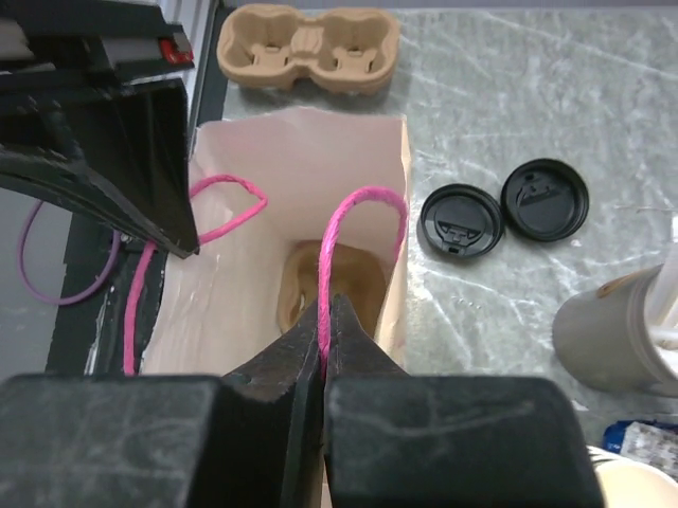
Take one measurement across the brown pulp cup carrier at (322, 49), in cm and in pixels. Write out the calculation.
Real span ≈ 21.6 cm
Edge pixels: (217, 45), (397, 52)
Apparent span = √((397 − 217)² + (52 − 45)²) = 180 px
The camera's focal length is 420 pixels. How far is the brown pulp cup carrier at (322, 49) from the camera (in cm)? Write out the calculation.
Depth = focal length × real span ÷ apparent span = 420 × 21.6 ÷ 180 = 50.4 cm
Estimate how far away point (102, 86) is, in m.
0.138
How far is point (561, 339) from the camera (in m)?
0.425
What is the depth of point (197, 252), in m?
0.216
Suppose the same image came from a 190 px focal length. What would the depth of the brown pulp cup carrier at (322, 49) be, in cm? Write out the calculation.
Depth = focal length × real span ÷ apparent span = 190 × 21.6 ÷ 180 = 22.8 cm
